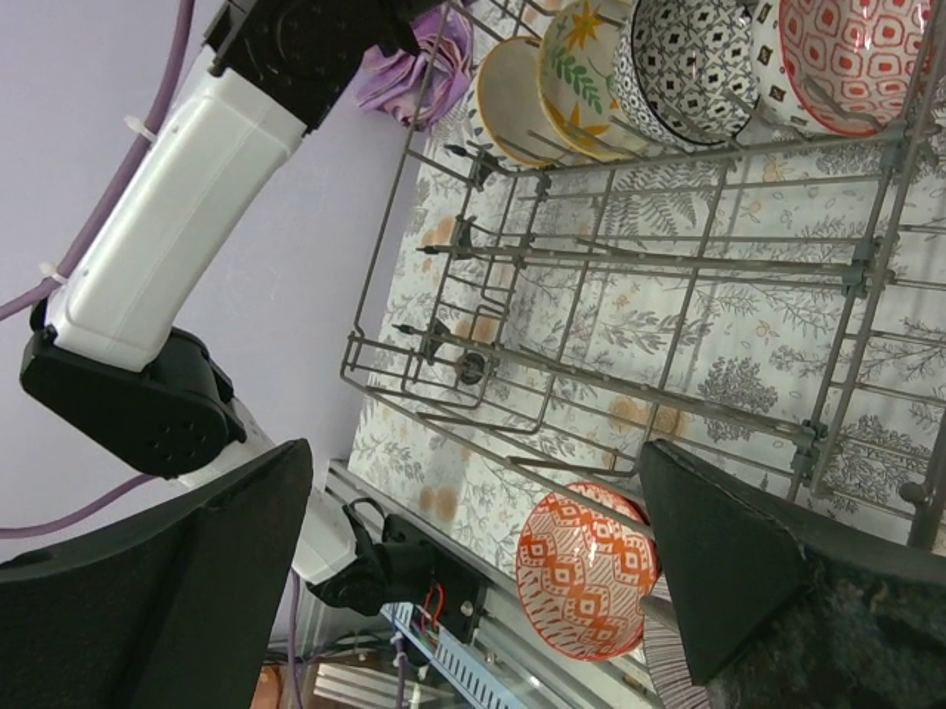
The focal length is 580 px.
[request] how far forward must the claw go to be level with the red-patterned bowl at pixel column 849, row 50
[reply] ~28.1 centimetres
[request] gripper to the red-patterned bowl at pixel column 849, row 50: go left or go right?
[reply] right
